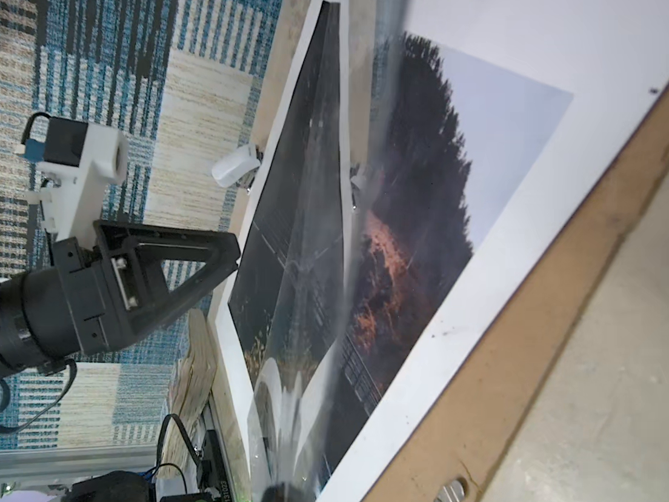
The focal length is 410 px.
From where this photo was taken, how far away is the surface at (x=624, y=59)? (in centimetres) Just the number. 15
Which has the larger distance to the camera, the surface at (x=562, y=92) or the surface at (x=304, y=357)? surface at (x=304, y=357)
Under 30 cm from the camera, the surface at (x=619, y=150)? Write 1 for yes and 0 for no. 1
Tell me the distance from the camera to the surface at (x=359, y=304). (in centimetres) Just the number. 25
